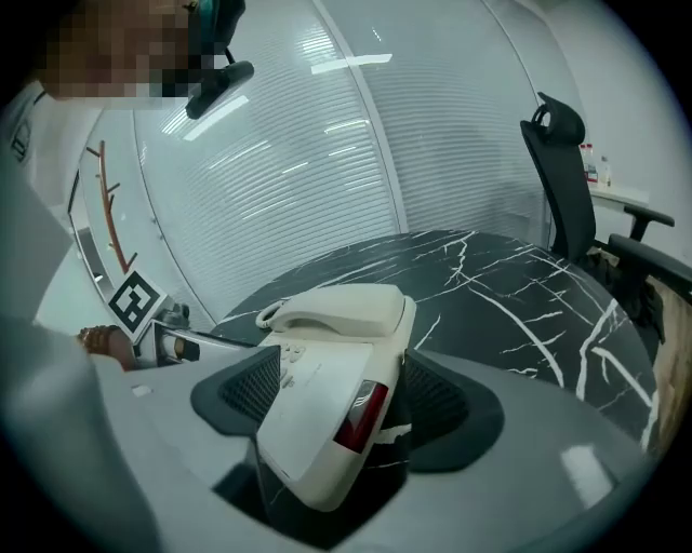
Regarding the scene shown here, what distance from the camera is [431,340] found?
174 mm

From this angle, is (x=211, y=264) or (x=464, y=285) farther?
(x=211, y=264)

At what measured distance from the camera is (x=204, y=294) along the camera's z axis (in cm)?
74.2

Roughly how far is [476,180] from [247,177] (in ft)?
3.040

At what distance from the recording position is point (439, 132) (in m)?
0.454

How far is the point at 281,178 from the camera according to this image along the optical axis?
0.542 meters

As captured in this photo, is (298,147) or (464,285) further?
(298,147)

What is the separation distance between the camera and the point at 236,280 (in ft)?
2.307

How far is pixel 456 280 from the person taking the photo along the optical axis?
256 mm

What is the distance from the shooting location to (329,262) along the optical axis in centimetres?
51.2

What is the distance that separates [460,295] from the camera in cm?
22.2

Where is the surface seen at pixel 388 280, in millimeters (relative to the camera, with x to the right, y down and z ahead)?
(89, 14, 329)

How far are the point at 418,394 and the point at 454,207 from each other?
72.2 cm

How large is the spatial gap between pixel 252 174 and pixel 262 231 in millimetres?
233

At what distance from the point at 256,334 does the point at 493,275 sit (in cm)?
44.6

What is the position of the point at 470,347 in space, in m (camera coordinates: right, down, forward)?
(0.139, 0.082, 0.146)
